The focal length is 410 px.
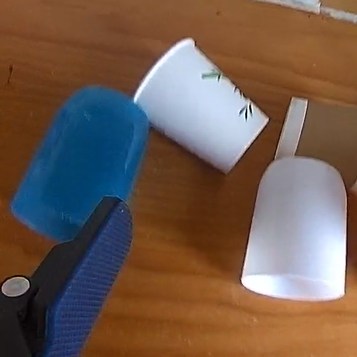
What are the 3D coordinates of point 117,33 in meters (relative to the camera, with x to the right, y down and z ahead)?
(-0.061, -0.135, 0.367)

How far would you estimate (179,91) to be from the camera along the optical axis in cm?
27.2

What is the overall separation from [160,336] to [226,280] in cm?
6.2

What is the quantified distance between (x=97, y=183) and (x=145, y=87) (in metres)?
0.08

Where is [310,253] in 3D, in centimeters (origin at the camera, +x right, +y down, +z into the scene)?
(7.8, 4.8, 23.4)

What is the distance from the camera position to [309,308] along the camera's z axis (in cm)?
27.2

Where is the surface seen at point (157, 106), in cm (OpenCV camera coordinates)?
(-1.5, -4.9, 27.9)

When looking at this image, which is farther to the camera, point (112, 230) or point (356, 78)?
point (356, 78)

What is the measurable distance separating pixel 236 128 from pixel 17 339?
225 mm

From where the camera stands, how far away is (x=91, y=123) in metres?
0.26

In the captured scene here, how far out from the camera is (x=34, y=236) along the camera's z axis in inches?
10.92

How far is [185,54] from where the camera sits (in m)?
0.27

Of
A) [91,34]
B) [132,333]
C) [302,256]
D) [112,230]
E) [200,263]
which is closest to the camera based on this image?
[112,230]

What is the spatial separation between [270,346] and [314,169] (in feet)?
0.42

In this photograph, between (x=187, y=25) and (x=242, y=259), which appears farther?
(x=187, y=25)

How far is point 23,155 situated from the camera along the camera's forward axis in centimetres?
30.2

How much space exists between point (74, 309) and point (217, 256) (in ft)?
0.68

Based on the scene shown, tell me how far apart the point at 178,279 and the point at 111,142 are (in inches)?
4.04

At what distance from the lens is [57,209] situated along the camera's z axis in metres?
0.23

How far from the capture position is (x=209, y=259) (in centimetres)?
28.3

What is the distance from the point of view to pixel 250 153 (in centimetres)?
32.4

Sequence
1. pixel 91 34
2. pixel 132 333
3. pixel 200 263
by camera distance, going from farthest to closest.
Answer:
pixel 91 34 > pixel 200 263 > pixel 132 333
